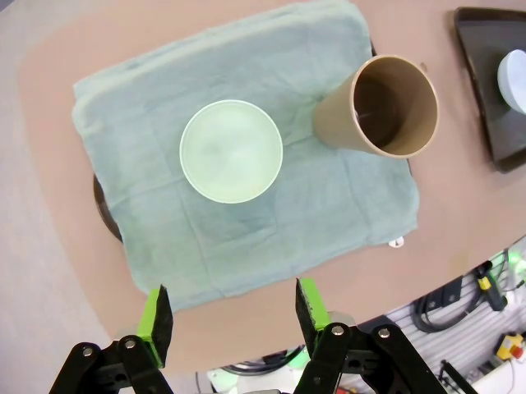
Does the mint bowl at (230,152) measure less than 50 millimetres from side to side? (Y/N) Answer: N
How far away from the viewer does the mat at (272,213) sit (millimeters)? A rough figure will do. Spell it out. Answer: three hundred eighty-six millimetres
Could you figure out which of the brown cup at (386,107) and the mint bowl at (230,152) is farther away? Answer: the mint bowl
